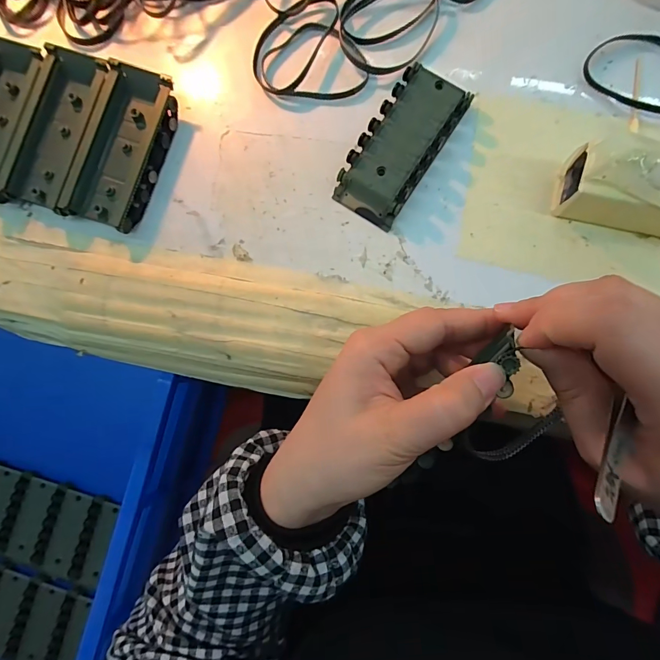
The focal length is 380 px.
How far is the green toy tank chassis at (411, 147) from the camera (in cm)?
23.5
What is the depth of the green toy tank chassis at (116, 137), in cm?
24.2
